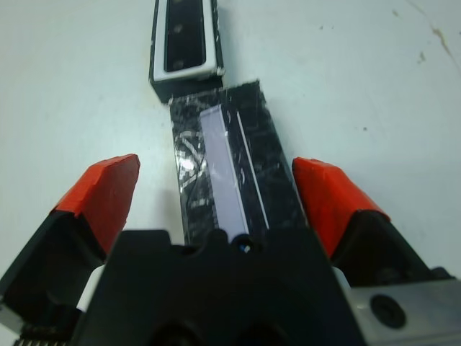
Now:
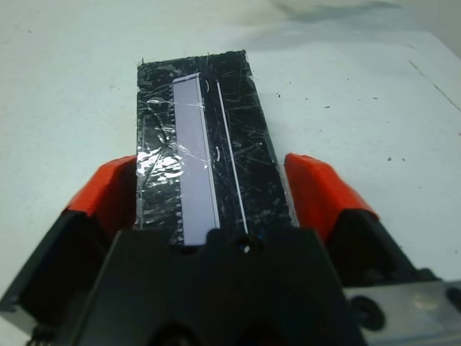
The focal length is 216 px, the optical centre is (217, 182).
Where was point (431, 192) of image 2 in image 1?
[342, 43]
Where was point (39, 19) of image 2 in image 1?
out of view
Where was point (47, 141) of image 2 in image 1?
[104, 29]
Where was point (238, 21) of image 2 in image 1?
out of view
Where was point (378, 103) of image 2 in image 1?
out of view
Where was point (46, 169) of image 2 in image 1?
[104, 42]
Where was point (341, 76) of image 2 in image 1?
out of view
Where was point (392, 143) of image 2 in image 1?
[326, 15]
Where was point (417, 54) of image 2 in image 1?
out of view
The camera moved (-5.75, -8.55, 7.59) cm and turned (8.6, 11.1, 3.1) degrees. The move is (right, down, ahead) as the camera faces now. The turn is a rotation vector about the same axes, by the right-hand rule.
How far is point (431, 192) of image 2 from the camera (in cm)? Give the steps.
In image 1: (342, 43)
Lens distortion: small
Corrected for the turn = (342, 43) rotated by (-8.6, -11.1, -3.1) degrees = (279, 89)
Shift in x = 279 − 431 = -152 px
Pixels from centre = 279 − 217 = 62 px
Depth = (focal length × move right − pixels from centre × move ahead) ÷ shift = (216 × (-5.75) − 62 × 7.59) ÷ (-152) = (-1242 − 470.58) ÷ (-152) = -1712.58 ÷ (-152) = 11.3 cm
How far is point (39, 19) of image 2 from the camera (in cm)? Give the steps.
In image 1: out of view, so can't triangulate
Estimated depth ≈ 19.0 cm
